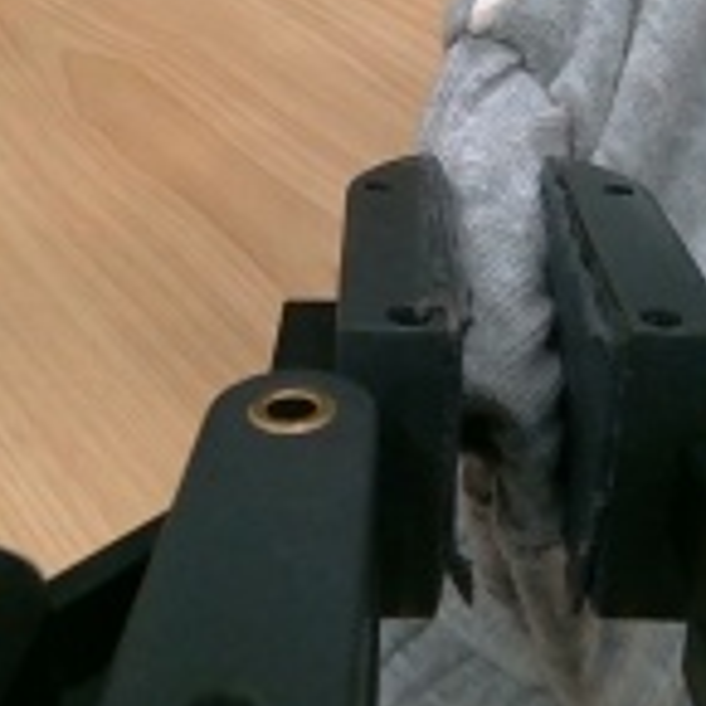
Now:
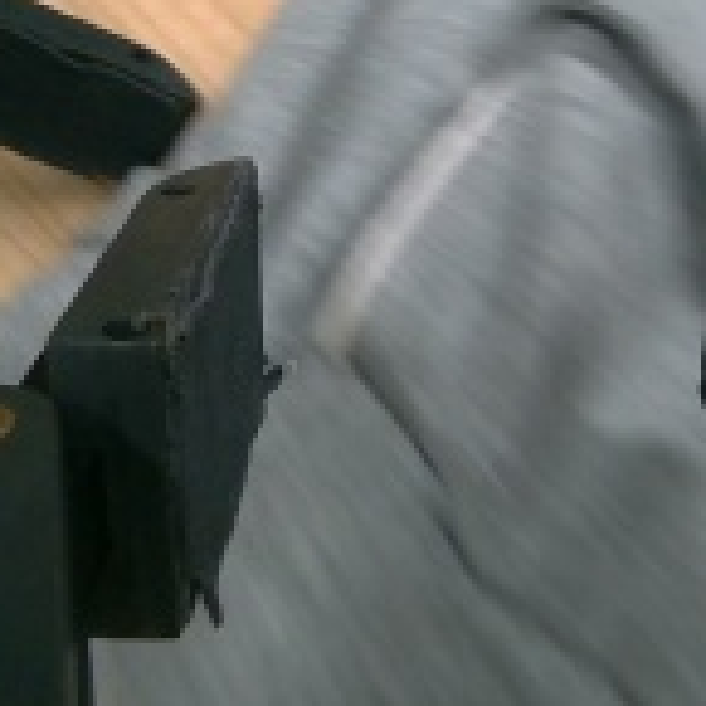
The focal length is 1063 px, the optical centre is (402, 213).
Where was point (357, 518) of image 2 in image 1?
hidden
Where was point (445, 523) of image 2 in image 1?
hidden
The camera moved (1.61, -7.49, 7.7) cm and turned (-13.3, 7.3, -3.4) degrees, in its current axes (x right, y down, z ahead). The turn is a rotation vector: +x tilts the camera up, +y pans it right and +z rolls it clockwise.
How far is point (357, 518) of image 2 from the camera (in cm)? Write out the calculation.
Same point in image 1: hidden, so can't triangulate
Estimated depth ~ 15.2 cm
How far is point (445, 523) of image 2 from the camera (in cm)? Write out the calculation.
Same point in image 1: hidden, so can't triangulate
Estimated depth ~ 15.2 cm
